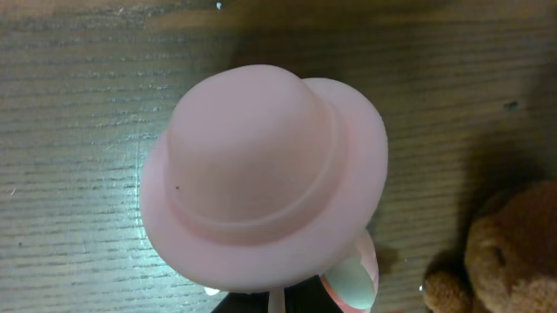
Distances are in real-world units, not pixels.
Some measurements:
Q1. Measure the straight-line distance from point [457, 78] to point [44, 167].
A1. Roughly 16.0 centimeters.

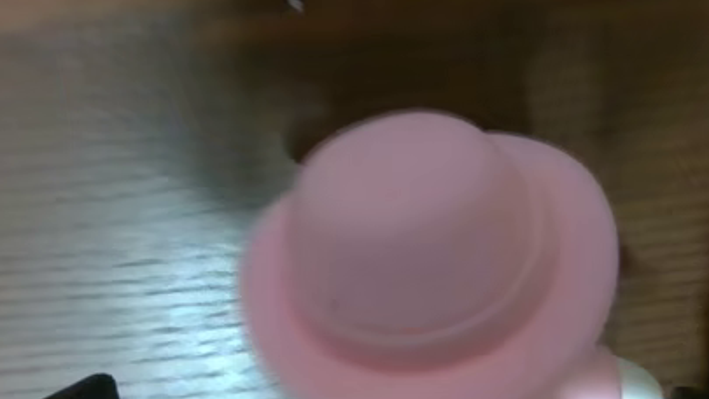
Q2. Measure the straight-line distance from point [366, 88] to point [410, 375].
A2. Roughly 6.4 centimeters.

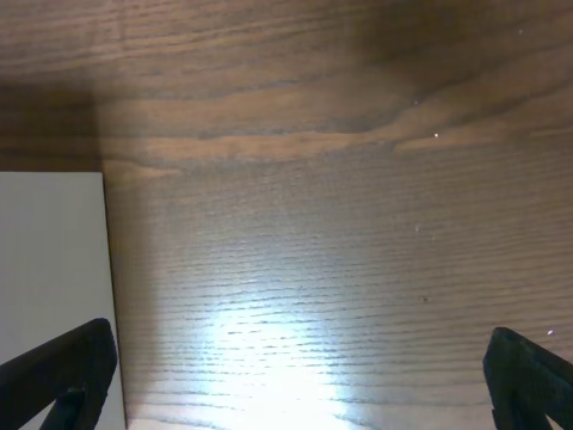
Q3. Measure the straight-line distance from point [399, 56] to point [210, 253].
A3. Roughly 16.9 centimeters.

